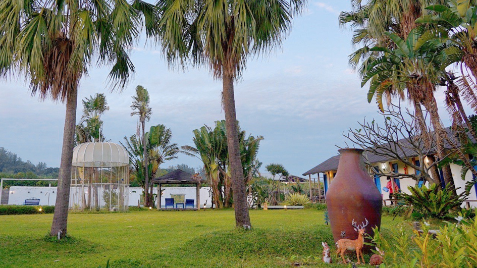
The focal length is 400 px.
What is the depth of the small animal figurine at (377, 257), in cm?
614.5
